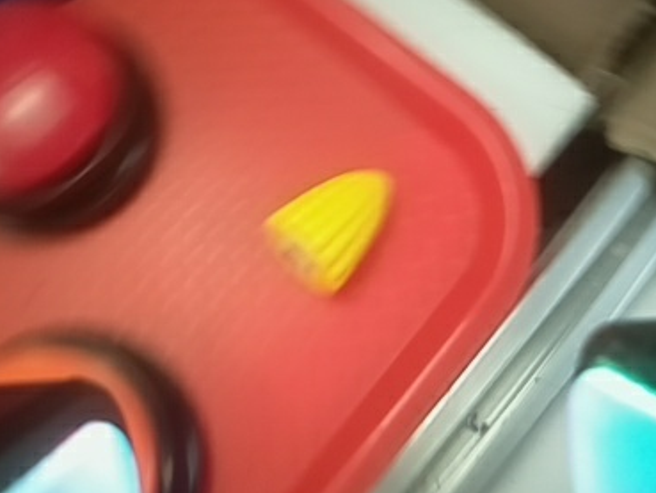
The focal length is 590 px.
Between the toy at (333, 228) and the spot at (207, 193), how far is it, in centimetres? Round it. 6
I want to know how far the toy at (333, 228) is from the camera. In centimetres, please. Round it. 19
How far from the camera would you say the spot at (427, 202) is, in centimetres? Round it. 22
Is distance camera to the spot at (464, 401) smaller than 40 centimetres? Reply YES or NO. YES
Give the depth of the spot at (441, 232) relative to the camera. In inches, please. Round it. 8
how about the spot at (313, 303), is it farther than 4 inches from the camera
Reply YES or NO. YES
